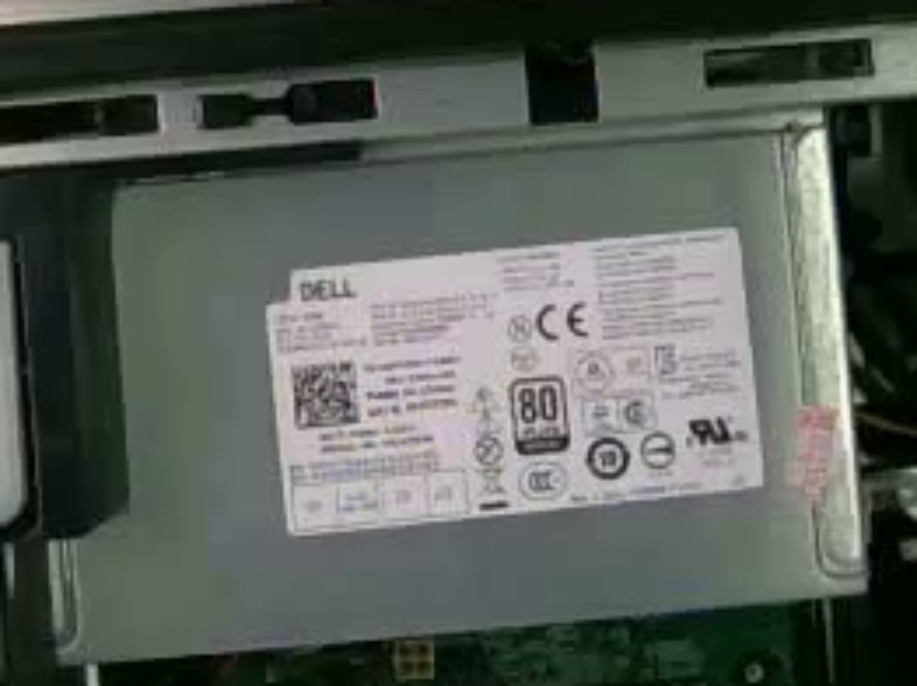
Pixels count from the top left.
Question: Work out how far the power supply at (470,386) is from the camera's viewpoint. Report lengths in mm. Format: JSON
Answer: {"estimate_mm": 223}

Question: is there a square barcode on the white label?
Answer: yes, there's a square barcode on the left side of the label.

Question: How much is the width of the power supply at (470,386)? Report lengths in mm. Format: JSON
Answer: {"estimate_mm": 75}

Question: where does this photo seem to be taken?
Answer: inside an open computer case

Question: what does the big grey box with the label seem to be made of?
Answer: it seems to be made of metal.

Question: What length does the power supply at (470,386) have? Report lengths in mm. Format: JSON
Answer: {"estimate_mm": 116}

